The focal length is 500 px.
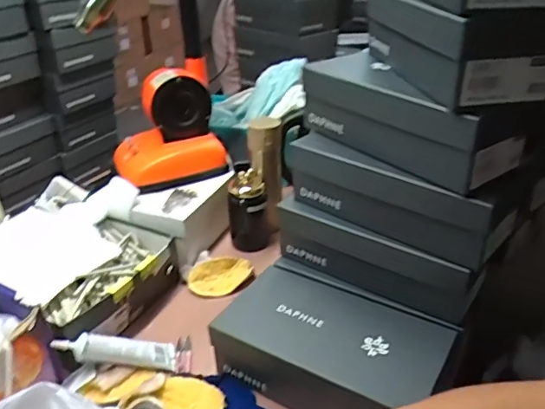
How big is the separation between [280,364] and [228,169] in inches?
19.90

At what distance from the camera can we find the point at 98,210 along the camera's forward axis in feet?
3.02

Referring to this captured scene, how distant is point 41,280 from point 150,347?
27.9 centimetres

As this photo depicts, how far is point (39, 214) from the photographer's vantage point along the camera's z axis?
0.93 metres

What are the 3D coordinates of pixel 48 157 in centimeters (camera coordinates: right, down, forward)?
(-53.3, -11.2, 119.3)

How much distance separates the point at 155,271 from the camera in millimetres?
832

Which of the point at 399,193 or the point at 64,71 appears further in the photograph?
the point at 64,71

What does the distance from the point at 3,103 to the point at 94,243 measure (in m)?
0.46

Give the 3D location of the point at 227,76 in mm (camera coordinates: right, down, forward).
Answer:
(-182, -515, 2028)

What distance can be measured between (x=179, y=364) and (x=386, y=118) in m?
0.46

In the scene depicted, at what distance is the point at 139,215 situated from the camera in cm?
91.9

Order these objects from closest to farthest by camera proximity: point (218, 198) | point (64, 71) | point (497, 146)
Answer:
point (497, 146), point (218, 198), point (64, 71)

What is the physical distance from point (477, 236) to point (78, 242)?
661 millimetres

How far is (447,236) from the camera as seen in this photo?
0.62 m

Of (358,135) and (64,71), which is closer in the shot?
(358,135)

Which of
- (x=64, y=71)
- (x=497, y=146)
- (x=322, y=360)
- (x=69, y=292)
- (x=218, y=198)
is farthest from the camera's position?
(x=64, y=71)

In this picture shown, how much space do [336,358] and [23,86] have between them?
0.90 metres

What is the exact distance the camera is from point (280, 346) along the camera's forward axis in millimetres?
653

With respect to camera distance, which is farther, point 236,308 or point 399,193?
point 236,308

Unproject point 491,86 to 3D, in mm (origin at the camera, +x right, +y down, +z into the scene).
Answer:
(240, -130, 551)

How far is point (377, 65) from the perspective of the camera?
720 millimetres

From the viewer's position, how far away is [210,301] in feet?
2.82

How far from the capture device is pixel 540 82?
53.9 cm
